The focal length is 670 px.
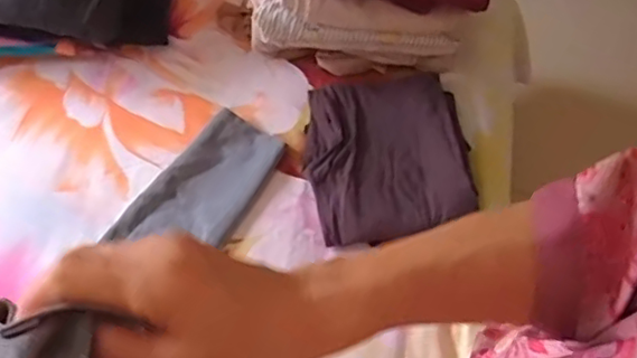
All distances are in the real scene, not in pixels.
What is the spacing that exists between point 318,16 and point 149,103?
0.26 m

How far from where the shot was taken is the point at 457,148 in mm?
866

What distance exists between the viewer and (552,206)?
1.165 ft

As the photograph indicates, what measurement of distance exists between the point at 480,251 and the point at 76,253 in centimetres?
19.6

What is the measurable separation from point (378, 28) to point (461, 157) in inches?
7.85

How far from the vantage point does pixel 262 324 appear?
0.30 m

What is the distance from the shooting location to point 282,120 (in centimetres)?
91.0

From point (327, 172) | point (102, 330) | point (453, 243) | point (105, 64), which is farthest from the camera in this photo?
point (105, 64)

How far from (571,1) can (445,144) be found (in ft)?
4.63

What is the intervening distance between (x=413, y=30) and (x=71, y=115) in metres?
0.46

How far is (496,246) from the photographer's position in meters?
0.35

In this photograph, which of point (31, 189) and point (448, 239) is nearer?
point (448, 239)

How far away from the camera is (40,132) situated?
0.90m

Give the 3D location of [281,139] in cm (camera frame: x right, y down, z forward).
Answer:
(-4.7, -5.4, 89.6)

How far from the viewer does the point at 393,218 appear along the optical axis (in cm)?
83.5

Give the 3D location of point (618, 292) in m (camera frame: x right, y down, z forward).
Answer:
(0.170, 0.065, 0.365)

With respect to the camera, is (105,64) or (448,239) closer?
(448,239)

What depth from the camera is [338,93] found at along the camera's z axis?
891mm

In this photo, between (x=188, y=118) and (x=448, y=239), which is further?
(x=188, y=118)

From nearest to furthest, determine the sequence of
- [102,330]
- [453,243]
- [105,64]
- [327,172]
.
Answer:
1. [102,330]
2. [453,243]
3. [327,172]
4. [105,64]

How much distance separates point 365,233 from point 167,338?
1.795 ft

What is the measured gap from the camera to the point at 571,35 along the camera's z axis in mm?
2079

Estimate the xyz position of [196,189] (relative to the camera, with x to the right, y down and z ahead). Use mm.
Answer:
(-152, 13, 865)
